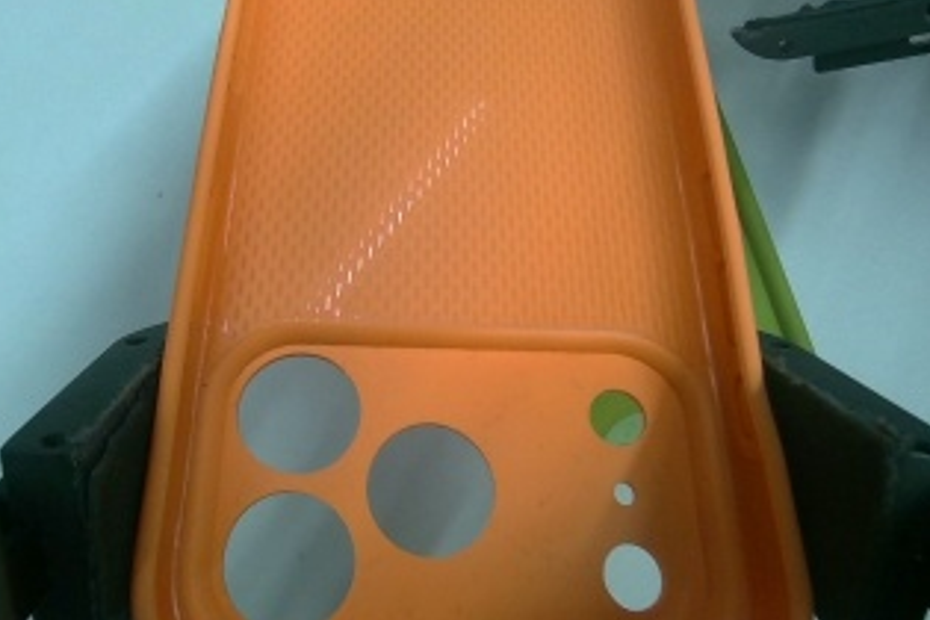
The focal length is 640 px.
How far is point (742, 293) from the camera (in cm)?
8.3
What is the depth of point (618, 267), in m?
0.090
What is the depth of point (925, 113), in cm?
20.0
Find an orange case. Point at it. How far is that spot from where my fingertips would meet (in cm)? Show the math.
Where the fingertips would meet: pixel (444, 358), depth: about 11.4 cm
Orange case: pixel (465, 234), depth: about 9.2 cm
Ahead = object depth - fingertip depth = 9.2 - 11.4 = -2.2 cm
Right of the fingertips: about 0.1 cm
Down from the fingertips: about -1.9 cm
Total distance = sqrt(ahead^2 + right^2 + down^2) = sqrt((-2.2)^2 + 0.1^2 + (-1.9)^2) = 2.9 cm
